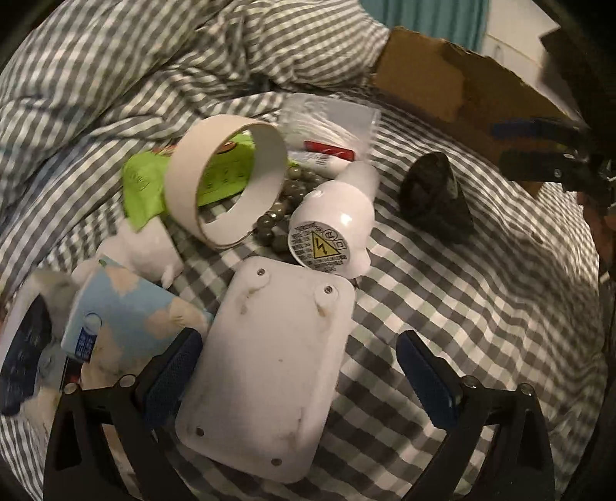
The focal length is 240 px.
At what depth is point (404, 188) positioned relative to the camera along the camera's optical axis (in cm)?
17.7

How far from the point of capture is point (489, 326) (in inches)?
4.72

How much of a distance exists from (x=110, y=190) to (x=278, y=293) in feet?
0.72

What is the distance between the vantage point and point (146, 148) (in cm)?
20.0

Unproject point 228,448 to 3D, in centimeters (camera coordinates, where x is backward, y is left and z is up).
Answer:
(-7.3, 2.9, -7.7)

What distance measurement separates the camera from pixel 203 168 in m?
0.10

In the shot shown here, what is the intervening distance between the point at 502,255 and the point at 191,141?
253 millimetres

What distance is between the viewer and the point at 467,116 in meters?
0.21

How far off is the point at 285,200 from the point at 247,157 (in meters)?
0.04

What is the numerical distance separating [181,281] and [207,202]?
0.201 feet

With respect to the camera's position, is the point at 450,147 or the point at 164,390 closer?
the point at 164,390

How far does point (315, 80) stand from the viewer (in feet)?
0.92

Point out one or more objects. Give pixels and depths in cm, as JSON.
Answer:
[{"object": "white plate", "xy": [266, 370], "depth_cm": 9.3}]

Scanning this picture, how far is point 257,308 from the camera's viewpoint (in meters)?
0.11

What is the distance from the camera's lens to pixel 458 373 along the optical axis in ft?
0.35

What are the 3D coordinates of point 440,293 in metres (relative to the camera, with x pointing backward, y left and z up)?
(-0.135, -0.093, -0.019)

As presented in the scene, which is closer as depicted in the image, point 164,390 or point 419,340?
point 164,390

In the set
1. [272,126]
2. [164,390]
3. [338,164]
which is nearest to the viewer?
[164,390]
